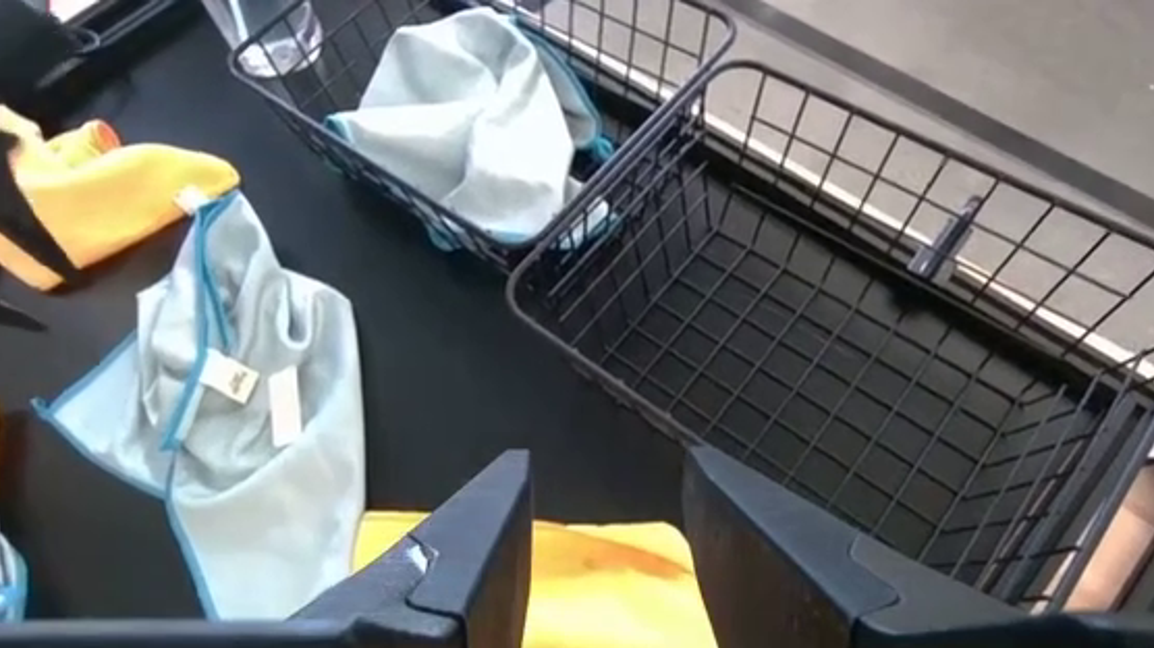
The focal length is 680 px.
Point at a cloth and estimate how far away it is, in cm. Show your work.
Position in the image: (266, 499)
Edge pixels: (152, 493), (354, 324)
Size in the image = √((354 - 152)² + (493 - 324)²) = 263 px
Real size ≈ 16.5 cm
Depth = focal length × real size / size in the image = 680 × 16.5 / 263 = 42.7 cm
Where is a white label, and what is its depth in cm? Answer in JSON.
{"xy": [229, 376], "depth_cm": 44.9}
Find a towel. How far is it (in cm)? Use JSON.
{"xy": [100, 185], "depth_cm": 49.0}
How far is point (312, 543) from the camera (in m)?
0.409
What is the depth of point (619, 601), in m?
0.363
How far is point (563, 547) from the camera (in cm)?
38.6
